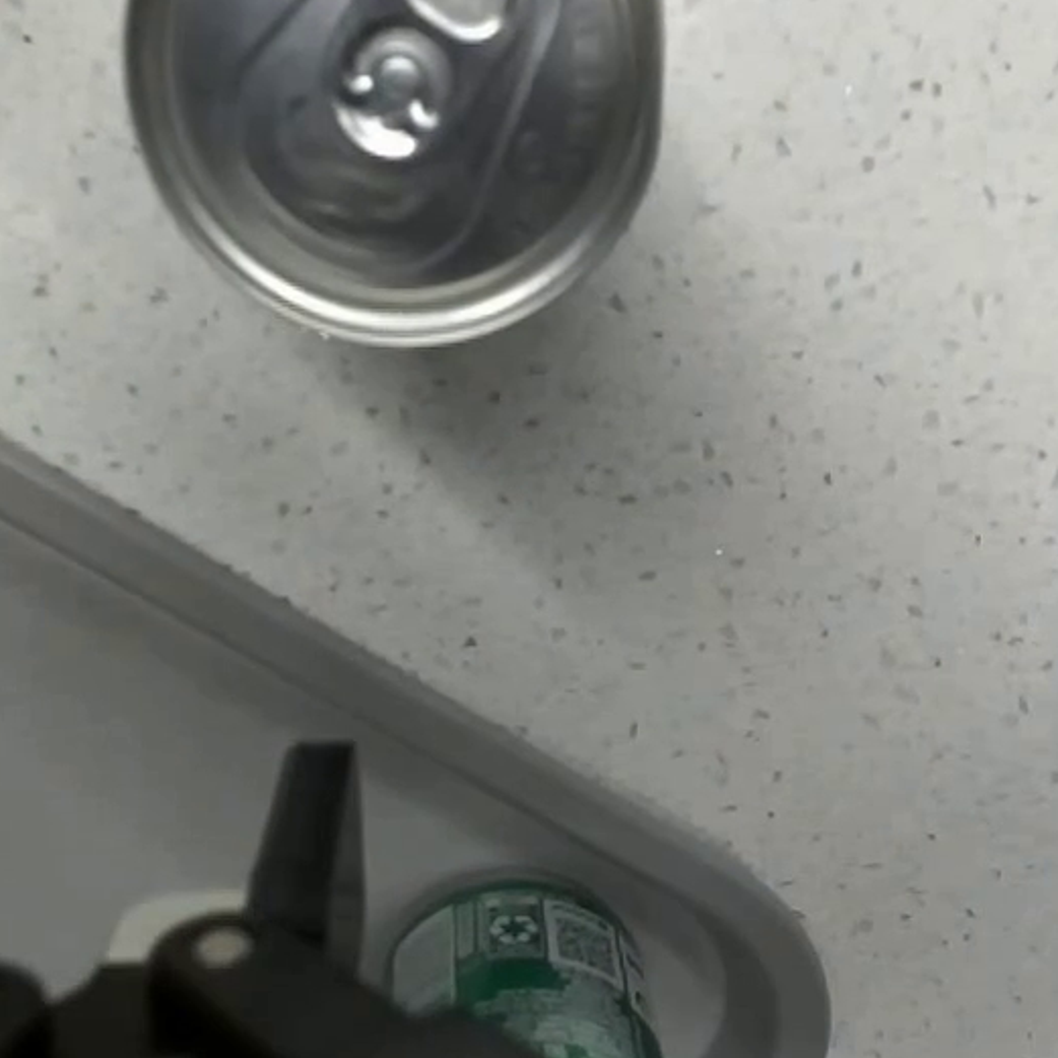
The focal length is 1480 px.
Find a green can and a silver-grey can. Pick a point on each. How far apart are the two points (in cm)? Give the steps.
Green can: pixel (516, 955), depth ≈ 28.7 cm
Silver-grey can: pixel (399, 61), depth ≈ 14.5 cm
Offset across the image ≈ 12.0 cm
Depth offset = 28.7 − 14.5 = 14.2 cm
Distance = √(offset across the image² + depth offset²) = √(12.0² + 14.2²) = 18.6 cm
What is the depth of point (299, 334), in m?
0.264
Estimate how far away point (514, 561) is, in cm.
28.6
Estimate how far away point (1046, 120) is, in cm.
24.9
